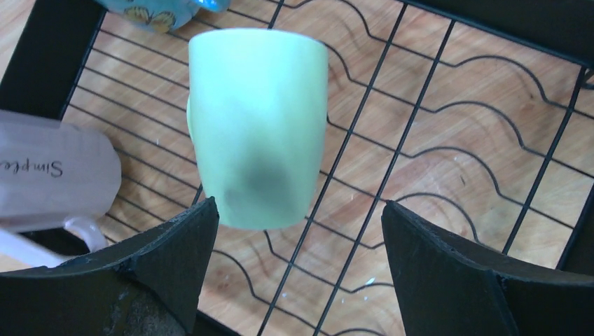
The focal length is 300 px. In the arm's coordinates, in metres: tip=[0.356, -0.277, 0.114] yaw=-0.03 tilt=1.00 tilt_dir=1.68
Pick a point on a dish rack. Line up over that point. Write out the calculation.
Dish rack: at (60, 76)
Going straight down, the gripper lands at: (324, 204)
Gap right in the picture ≈ -0.230 m
Gap up in the picture ≈ 0.107 m
Picture right, in the arm's axes = (cos(yaw), sin(yaw)) = (cos(-0.03), sin(-0.03)) = (1.000, -0.030)
Picture up, in the arm's axes = (-sin(yaw), cos(yaw)) = (0.030, 1.000)
Move = gap right × picture right + gap up × picture up = -0.230 × (1.000, -0.030) + 0.107 × (0.030, 1.000) = (-0.227, 0.114) m
Target = tip + move = (0.356, -0.277) + (-0.227, 0.114) = (0.129, -0.163) m
Distance to move = √((-0.227)² + 0.114²) = 0.254 m
Lined up already (within 0.02 m)? 0.254 ≥ 0.02, so no
